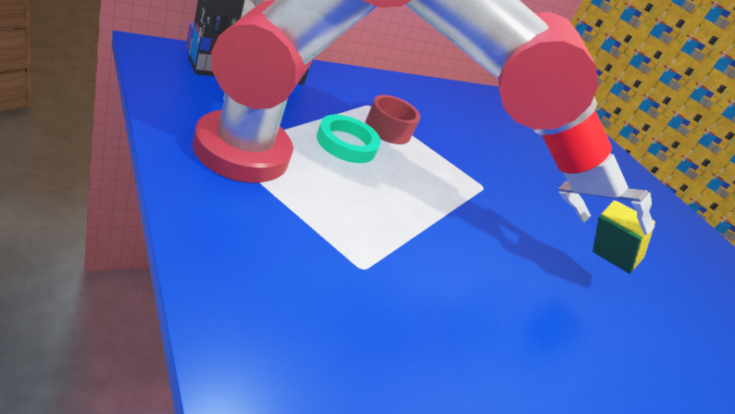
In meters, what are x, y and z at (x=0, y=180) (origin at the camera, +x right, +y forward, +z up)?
(-1.101, 1.617, 0.081)

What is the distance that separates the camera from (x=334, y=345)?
0.602 metres

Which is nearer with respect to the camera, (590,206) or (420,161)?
(420,161)

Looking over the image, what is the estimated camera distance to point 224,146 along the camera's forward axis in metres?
0.751

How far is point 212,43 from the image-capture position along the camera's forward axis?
0.916m

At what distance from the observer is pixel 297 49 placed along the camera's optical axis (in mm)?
667

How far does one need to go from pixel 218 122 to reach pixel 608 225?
0.574 meters

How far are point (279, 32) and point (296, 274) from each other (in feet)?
0.957

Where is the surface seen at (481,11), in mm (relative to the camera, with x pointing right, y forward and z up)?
(128, 611, 219)

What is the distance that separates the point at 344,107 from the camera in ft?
3.415

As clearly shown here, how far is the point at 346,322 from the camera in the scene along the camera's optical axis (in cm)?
63.4

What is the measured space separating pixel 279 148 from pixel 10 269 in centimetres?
103.7

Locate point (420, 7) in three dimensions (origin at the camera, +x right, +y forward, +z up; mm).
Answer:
(61, 625, 229)

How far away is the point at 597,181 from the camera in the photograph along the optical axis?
2.378 ft

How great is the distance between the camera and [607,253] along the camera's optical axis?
31.87 inches

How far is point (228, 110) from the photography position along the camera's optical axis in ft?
2.411

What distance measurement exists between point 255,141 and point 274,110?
52mm

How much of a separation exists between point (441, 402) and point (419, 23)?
1.018 meters

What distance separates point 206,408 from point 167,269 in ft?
0.568
